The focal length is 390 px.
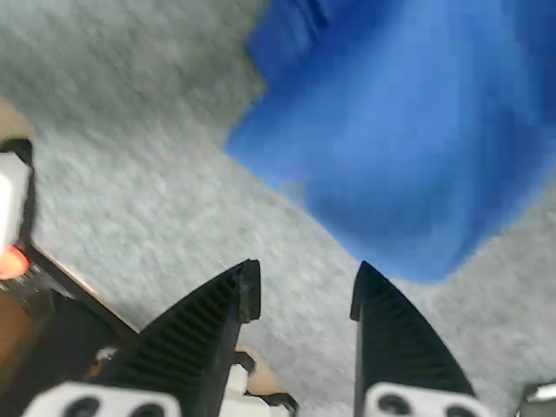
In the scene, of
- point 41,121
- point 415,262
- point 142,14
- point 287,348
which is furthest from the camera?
point 287,348

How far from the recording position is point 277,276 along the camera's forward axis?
0.216 m

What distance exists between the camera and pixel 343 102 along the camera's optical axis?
0.526 feet

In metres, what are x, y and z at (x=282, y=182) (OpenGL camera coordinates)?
(-0.002, 0.012, -0.183)

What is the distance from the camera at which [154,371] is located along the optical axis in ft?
0.276

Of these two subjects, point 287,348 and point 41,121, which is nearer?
point 41,121

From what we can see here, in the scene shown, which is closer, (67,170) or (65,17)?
(65,17)

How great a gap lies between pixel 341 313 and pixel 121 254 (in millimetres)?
128

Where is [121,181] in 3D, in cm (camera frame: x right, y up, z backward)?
(-7.8, 1.3, -18.5)

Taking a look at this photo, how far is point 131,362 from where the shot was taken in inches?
3.35

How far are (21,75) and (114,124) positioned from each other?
39 mm

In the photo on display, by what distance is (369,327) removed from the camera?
9.6cm

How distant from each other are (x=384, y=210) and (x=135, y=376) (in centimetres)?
13.6

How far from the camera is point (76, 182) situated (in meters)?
0.186

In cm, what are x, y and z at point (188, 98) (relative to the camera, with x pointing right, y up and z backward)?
(-4.0, 4.6, -16.3)

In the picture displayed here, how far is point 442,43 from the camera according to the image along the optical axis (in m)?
0.147

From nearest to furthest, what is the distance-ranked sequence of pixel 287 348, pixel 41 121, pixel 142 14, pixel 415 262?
1. pixel 142 14
2. pixel 41 121
3. pixel 415 262
4. pixel 287 348

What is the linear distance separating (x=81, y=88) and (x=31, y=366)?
139mm

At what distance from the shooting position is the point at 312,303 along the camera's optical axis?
0.743ft

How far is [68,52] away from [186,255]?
0.108 m

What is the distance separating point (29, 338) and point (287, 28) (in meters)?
0.202

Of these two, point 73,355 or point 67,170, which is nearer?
point 67,170

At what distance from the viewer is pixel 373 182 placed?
180 millimetres
